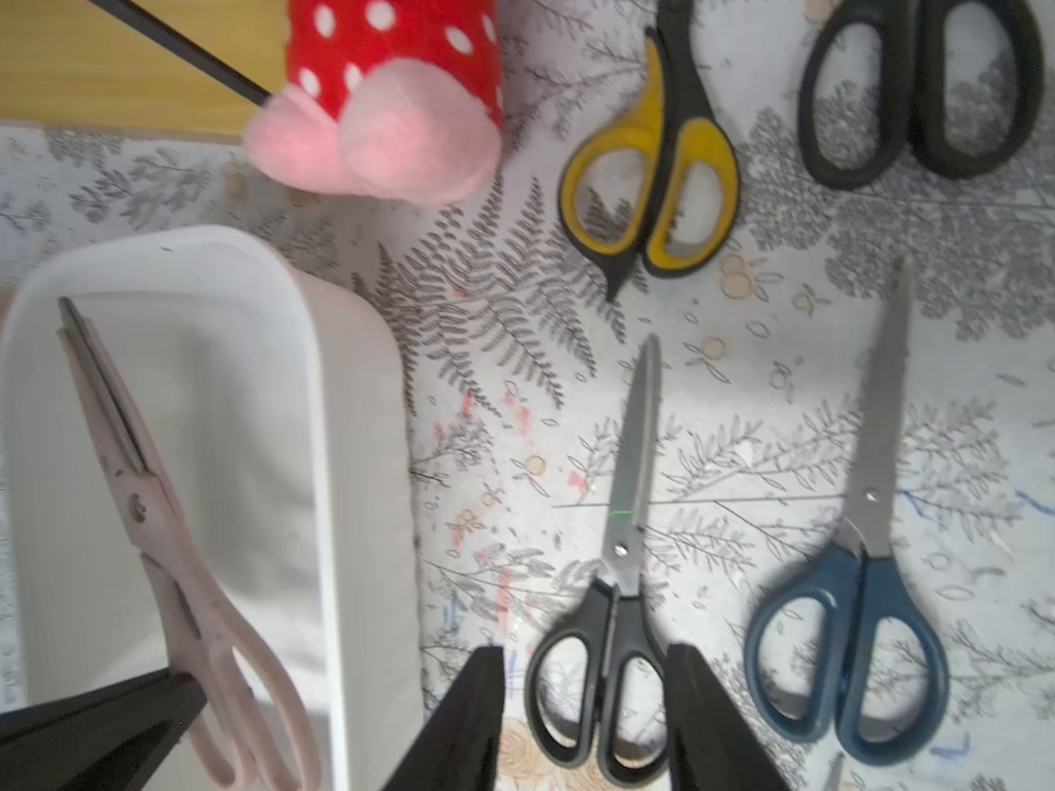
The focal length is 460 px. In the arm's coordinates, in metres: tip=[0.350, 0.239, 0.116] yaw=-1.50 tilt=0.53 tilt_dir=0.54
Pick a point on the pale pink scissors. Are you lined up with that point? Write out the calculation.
Pale pink scissors: pixel (205, 626)
Where the gripper would land: (649, 538)
Gap right in the image ≈ -0.166 m
Gap up in the image ≈ -0.031 m
Image right, in the arm's axes = (cos(yaw), sin(yaw)) = (cos(-1.50), sin(-1.50)) = (0.071, -0.997)
Image up, in the arm's axes = (-sin(yaw), cos(yaw)) = (0.997, 0.071)
Move = gap right × image right + gap up × image up = -0.166 × (0.071, -0.997) + (-0.031) × (0.997, 0.071) = (-0.043, 0.163) m
Target = tip + move = (0.350, 0.239) + (-0.043, 0.163) = (0.307, 0.402) m
Distance to move = √((-0.043)² + 0.163²) = 0.169 m
Lined up (within 0.02 m)? 0.169 ≥ 0.02, so no
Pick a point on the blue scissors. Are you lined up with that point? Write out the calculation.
Blue scissors: pixel (850, 580)
Where the gripper would land: (649, 538)
Gap right in the image ≈ 0.074 m
Gap up in the image ≈ -0.007 m
Image right, in the arm's axes = (cos(yaw), sin(yaw)) = (cos(-1.50), sin(-1.50)) = (0.071, -0.997)
Image up, in the arm's axes = (-sin(yaw), cos(yaw)) = (0.997, 0.071)
Move = gap right × image right + gap up × image up = 0.074 × (0.071, -0.997) + (-0.007) × (0.997, 0.071) = (-0.002, -0.074) m
Target = tip + move = (0.350, 0.239) + (-0.002, -0.074) = (0.348, 0.165) m
Distance to move = √((-0.002)² + (-0.074)²) = 0.074 m
Lined up (within 0.02 m)? 0.074 ≥ 0.02, so no
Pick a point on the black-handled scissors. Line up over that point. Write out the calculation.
Black-handled scissors: pixel (910, 117)
Where the gripper would land: (649, 538)
Gap right in the image ≈ 0.089 m
Gap up in the image ≈ 0.145 m
Image right, in the arm's axes = (cos(yaw), sin(yaw)) = (cos(-1.50), sin(-1.50)) = (0.071, -0.997)
Image up, in the arm's axes = (-sin(yaw), cos(yaw)) = (0.997, 0.071)
Move = gap right × image right + gap up × image up = 0.089 × (0.071, -0.997) + 0.145 × (0.997, 0.071) = (0.151, -0.078) m
Target = tip + move = (0.350, 0.239) + (0.151, -0.078) = (0.501, 0.161) m
Distance to move = √(0.151² + (-0.078)²) = 0.170 m
Already lined up (within 0.02 m)? 0.170 ≥ 0.02, so no
